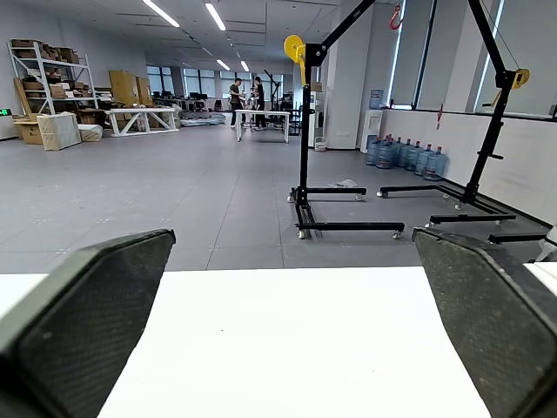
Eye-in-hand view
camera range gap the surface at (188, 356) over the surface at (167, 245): 205 mm.
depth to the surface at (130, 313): 73 mm.
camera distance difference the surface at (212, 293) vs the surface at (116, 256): 325 mm.
